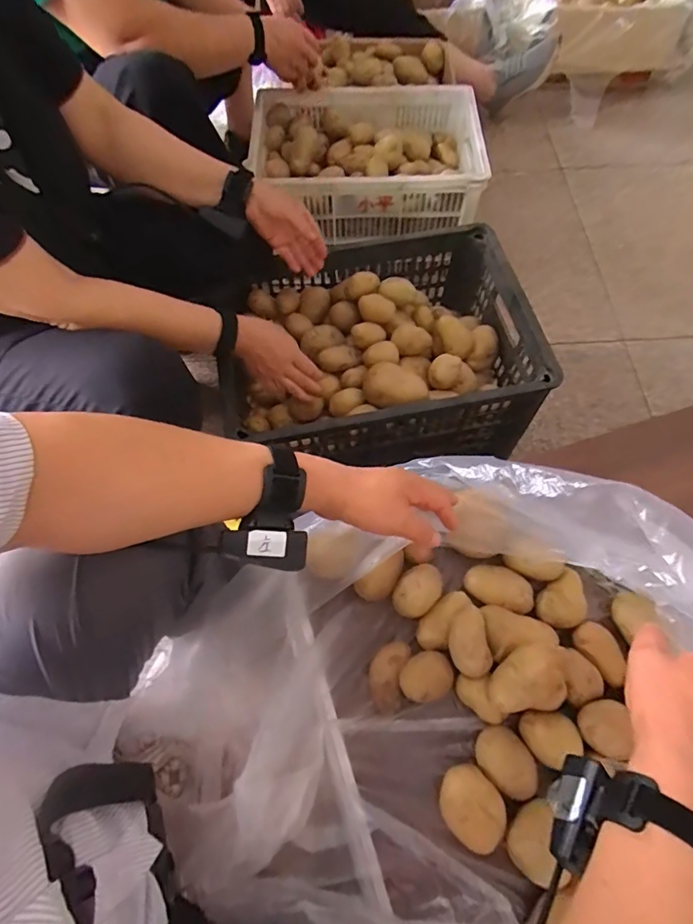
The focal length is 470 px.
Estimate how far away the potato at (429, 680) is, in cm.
50.2
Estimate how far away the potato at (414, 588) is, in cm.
54.6
